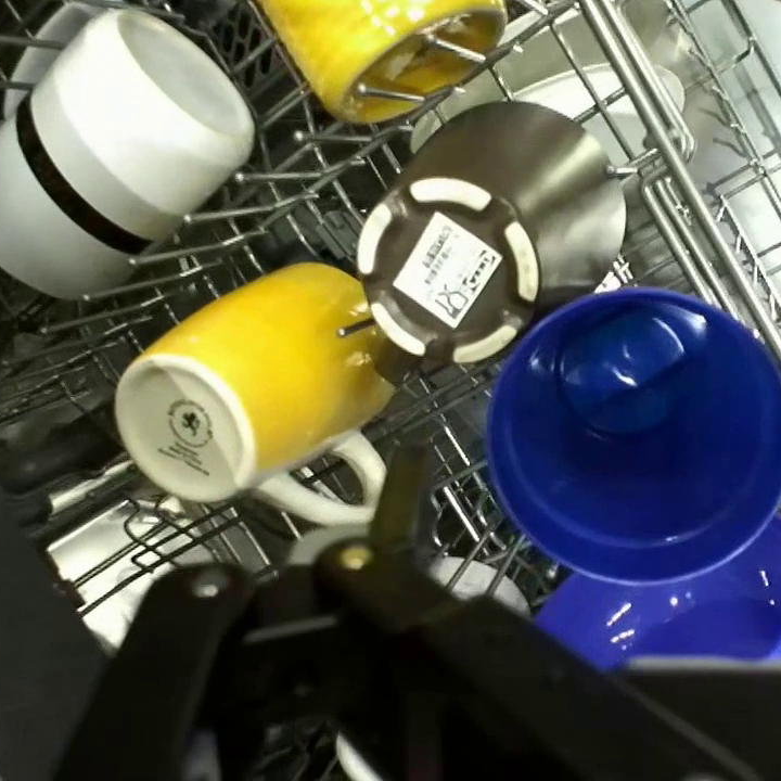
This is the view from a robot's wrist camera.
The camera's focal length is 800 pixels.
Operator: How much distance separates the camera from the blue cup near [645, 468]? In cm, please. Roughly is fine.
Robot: Around 33 cm.
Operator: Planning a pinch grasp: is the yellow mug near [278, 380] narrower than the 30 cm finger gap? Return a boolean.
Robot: true
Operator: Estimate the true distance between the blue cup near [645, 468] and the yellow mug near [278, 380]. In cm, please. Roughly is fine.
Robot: That's roughly 15 cm.
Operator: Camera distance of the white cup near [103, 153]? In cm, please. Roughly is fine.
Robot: It's 33 cm away.
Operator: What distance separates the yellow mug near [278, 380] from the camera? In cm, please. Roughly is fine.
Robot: Estimated at 29 cm.
